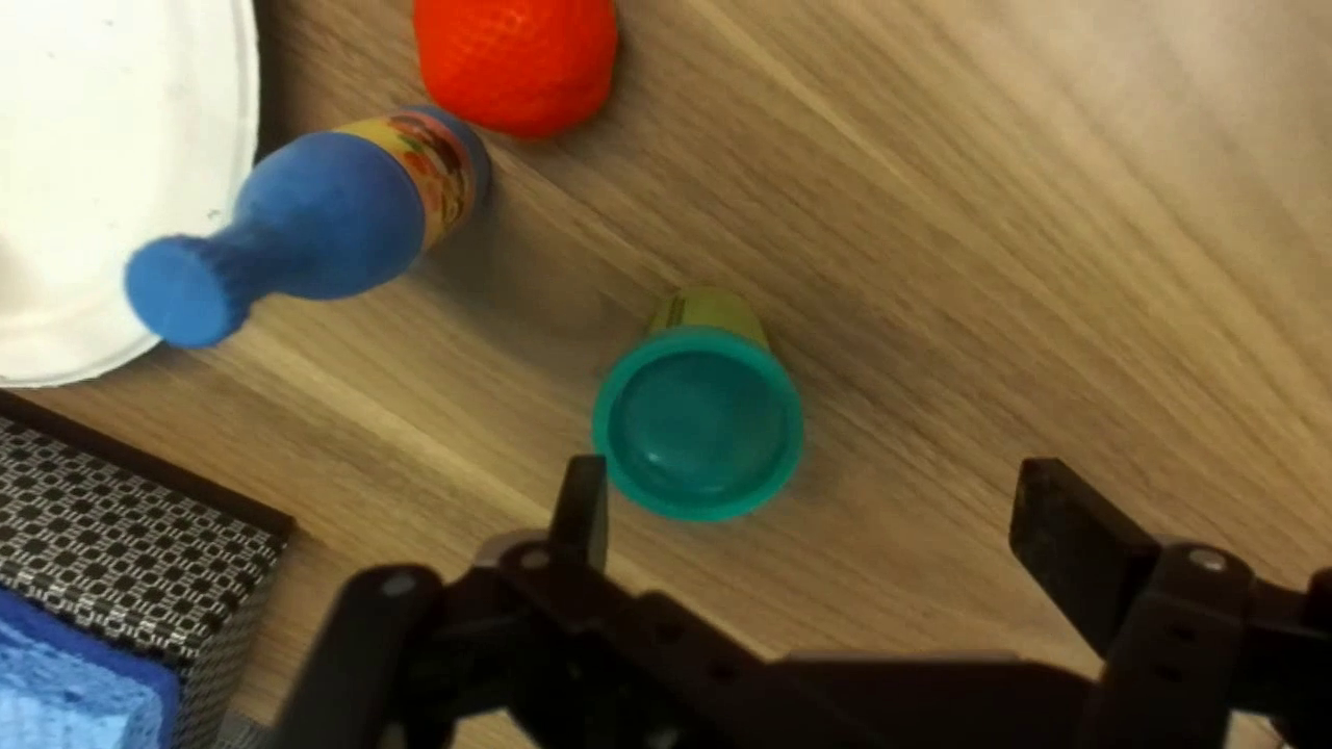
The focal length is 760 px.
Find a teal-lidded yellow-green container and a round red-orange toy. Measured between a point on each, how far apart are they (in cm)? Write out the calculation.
Teal-lidded yellow-green container: pixel (695, 414), depth ≈ 18.6 cm
Round red-orange toy: pixel (515, 53), depth ≈ 16.0 cm
Gap in the image plane ≈ 8.6 cm
Depth gap = 18.6 - 16.0 = 2.6 cm
Distance = √(gap in the image plane² + depth gap²) = √(8.6² + 2.6²) = 9.0 cm
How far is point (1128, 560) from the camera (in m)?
0.123
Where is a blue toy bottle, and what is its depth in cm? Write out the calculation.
Position in the image: (367, 188)
Opposite edges: (280, 149), (332, 297)
Size in pixels = √((332 - 280)² + (297 - 149)²) = 157 px
Actual size ≈ 3.1 cm
Depth = focal length × actual size / size in pixels = 760 × 3.1 / 157 = 15.0 cm
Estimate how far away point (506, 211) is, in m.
0.218
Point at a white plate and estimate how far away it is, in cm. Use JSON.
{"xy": [131, 71], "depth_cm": 20.6}
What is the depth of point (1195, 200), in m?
0.202
